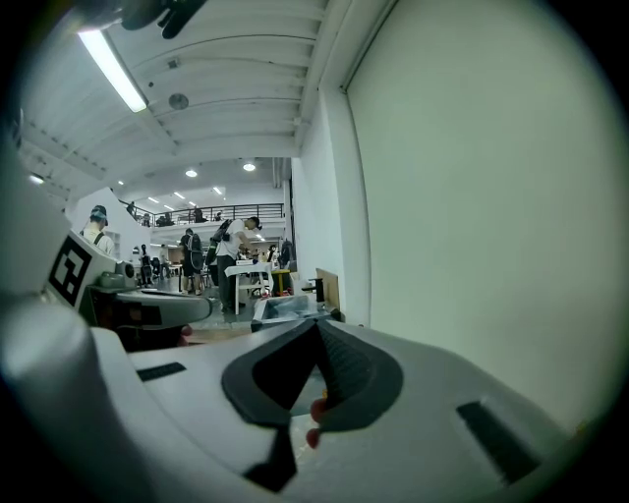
> checking depth order, the point at <418, 320> or the point at <441, 247> nearer the camera?
the point at <441, 247>
> checking depth order, the point at <378, 220> or the point at <404, 172> nearer the camera?
the point at <404, 172>
> checking depth order, the point at <375, 190> or the point at <402, 227> nearer the camera?
the point at <402, 227>
> How far from the camera would you say the point at <195, 273> is (inches)?
117.9 inches
> Kindly provide the distance between the point at <441, 247> and the point at <402, 227>. (in inches)
8.2 inches
> What is the direct line distance between the point at <375, 190> and the point at <378, 220> (inches)?
7.0 inches
